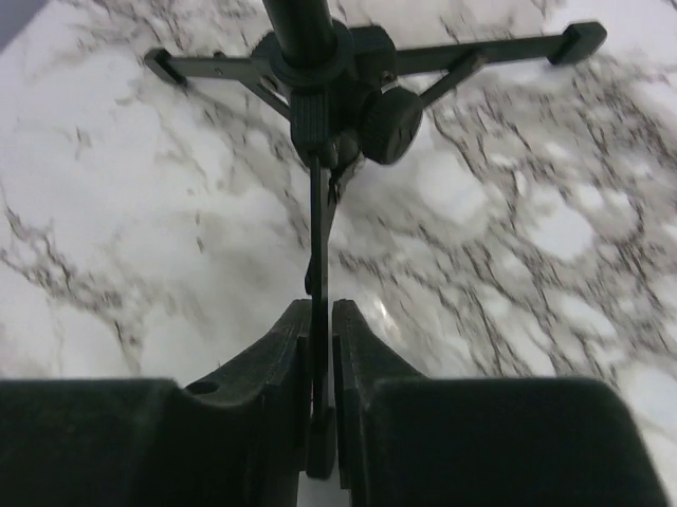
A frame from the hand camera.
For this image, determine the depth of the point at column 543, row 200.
About 16.0cm
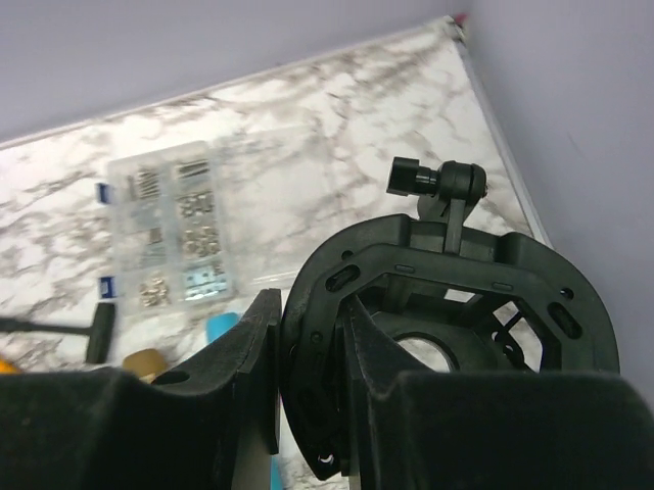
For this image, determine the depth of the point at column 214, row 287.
About 48.5cm
